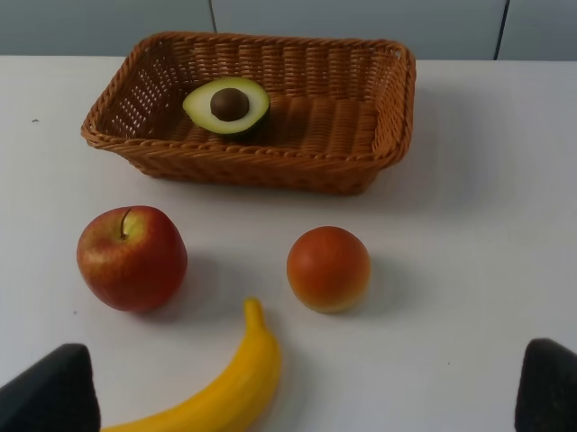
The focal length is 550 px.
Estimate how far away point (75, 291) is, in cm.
46.2
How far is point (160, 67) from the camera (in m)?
0.627
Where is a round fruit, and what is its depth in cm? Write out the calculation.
Position in the image: (329, 268)
Opposite edges: (329, 226), (329, 312)
Span in the image = 312 - 226 = 86 px
Actual span: about 6.6 cm
Distance = focal length * actual span / span in the image = 550 * 6.6 / 86 = 42.2 cm
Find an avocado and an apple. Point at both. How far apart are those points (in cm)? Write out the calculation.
Avocado: at (227, 105), depth: about 54.9 cm
Apple: at (132, 257), depth: about 39.4 cm
Difference across the image: about 14.9 cm
Depth difference = 54.9 - 39.4 = 15.5 cm
Total distance = sqrt(difference across the image^2 + depth difference^2) = sqrt(14.9^2 + 15.5^2) = 21.5 cm
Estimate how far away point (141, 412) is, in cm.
38.8
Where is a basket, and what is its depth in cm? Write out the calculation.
Position in the image: (388, 118)
Opposite edges: (98, 99), (412, 121)
Span in the image = sqrt((412 - 98)^2 + (121 - 99)^2) = 315 px
Actual span: about 30.1 cm
Distance = focal length * actual span / span in the image = 550 * 30.1 / 315 = 52.6 cm
